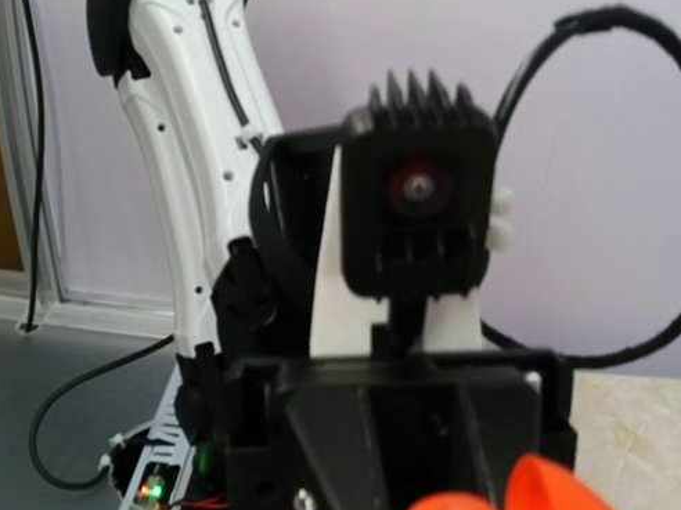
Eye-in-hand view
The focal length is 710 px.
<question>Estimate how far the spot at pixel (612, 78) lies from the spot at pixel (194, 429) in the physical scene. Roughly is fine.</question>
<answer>45 cm</answer>
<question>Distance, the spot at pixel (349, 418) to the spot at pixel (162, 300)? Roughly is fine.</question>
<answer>62 cm</answer>
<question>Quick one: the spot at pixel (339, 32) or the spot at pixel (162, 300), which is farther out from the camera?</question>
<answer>The spot at pixel (162, 300)</answer>
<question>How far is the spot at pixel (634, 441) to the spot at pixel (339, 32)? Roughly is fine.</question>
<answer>45 cm</answer>
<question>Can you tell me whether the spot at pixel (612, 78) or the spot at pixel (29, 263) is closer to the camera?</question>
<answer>The spot at pixel (612, 78)</answer>
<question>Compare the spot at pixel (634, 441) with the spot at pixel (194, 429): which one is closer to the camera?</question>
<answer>The spot at pixel (194, 429)</answer>
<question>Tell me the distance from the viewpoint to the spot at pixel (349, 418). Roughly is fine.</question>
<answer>16 cm</answer>
